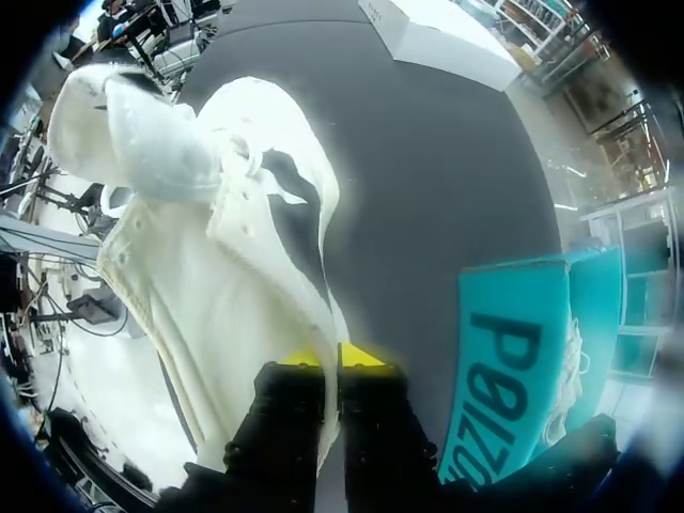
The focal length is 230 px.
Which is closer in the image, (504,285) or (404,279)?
(504,285)

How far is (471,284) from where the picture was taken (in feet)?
0.732

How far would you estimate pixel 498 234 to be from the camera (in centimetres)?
26.3

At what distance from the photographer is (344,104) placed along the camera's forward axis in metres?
0.263

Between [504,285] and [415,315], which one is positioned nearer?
[504,285]

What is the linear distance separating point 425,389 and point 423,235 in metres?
0.195

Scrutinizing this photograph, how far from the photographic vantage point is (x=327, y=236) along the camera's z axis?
0.244 meters

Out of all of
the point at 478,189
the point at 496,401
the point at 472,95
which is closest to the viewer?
the point at 496,401

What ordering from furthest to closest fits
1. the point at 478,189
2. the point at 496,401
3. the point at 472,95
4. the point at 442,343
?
the point at 472,95
the point at 478,189
the point at 442,343
the point at 496,401

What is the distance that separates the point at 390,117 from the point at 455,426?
44.7 cm

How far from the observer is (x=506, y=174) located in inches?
10.85

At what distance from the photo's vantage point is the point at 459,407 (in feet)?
0.718

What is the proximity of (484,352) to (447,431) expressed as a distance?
161 millimetres

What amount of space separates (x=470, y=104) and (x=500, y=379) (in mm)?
438

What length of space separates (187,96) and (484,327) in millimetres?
549

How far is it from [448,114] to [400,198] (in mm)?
195

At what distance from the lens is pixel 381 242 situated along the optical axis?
0.814ft

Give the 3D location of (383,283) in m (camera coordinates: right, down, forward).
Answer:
(0.053, 0.027, 0.244)

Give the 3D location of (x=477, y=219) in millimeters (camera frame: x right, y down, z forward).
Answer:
(196, -54, 261)

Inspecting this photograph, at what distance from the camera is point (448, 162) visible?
0.266 metres

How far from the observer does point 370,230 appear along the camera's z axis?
0.248 m

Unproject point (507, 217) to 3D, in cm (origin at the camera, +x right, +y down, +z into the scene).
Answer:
(26.5, -6.4, 26.7)

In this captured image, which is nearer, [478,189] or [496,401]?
[496,401]
